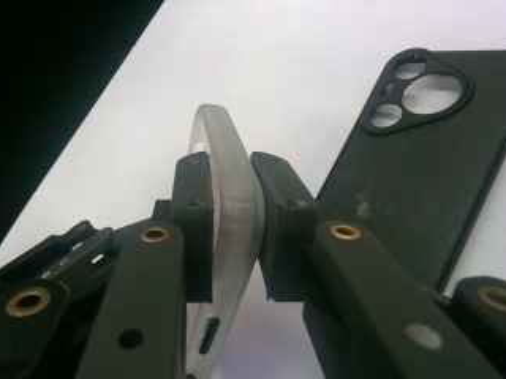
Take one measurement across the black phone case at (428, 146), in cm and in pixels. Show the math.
Physical size ≈ 7.5 cm
Edge pixels: (361, 115), (494, 176)
Size in pixels = √((494 - 361)² + (176 - 115)²) = 146 px
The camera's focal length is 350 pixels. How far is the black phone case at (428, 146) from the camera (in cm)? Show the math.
Distance = focal length · physical size / size in pixels = 350 · 7.5 / 146 = 18.0 cm
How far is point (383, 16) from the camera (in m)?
0.256
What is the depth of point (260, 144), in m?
0.271
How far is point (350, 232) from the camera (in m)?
0.076
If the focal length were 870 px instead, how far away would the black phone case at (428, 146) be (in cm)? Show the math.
Distance = focal length · physical size / size in pixels = 870 · 7.5 / 146 = 44.7 cm
